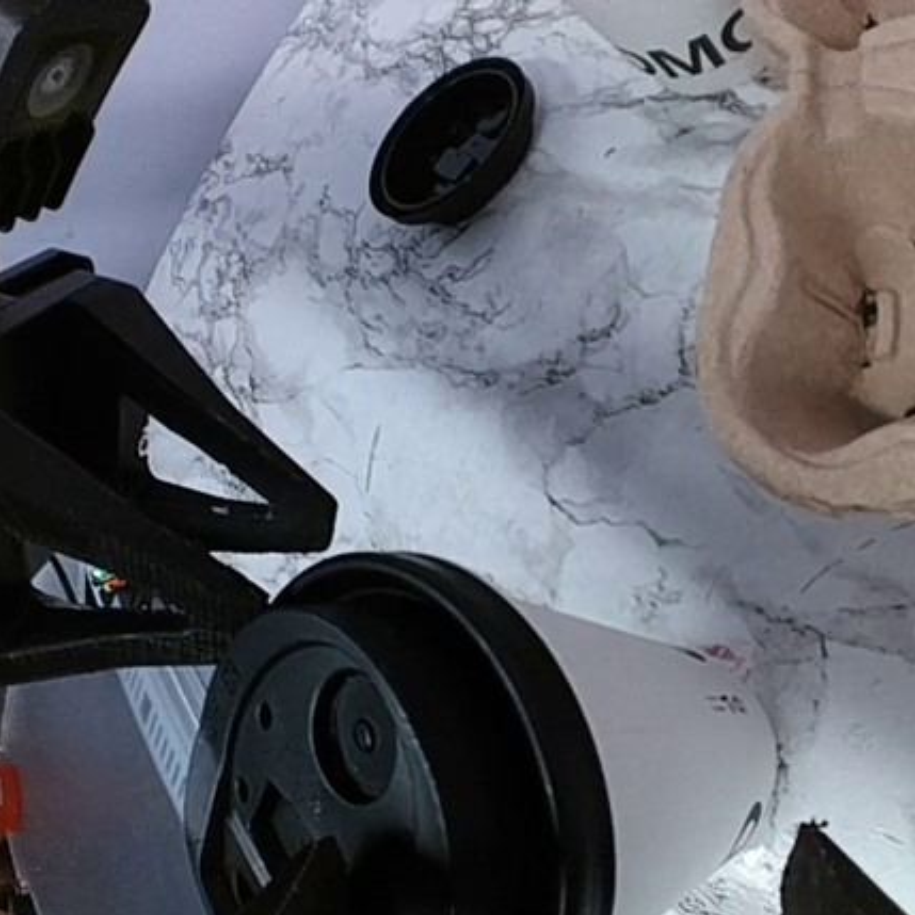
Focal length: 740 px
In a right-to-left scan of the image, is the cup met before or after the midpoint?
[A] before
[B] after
A
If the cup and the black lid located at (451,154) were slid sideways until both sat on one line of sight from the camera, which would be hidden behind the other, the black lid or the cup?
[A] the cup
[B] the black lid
B
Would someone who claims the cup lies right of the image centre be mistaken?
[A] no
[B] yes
A
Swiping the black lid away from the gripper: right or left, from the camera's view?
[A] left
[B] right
A
